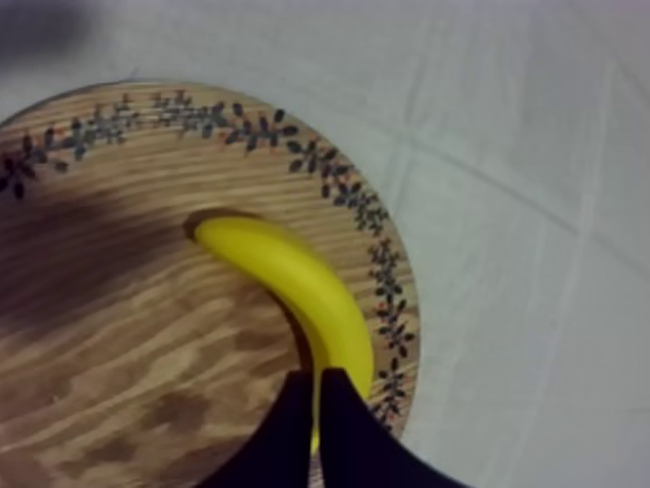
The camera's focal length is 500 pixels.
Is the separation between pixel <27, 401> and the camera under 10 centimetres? No.
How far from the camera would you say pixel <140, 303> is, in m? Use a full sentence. Pixel <140, 303> is at a depth of 0.247 metres.
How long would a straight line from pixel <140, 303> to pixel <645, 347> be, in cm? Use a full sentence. The straight-line distance between pixel <140, 303> and pixel <645, 347> is 56.0 centimetres.
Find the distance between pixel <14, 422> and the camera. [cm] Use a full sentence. Along the camera's viewing axis, pixel <14, 422> is 21.8 centimetres out.
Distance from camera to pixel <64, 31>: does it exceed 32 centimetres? No.
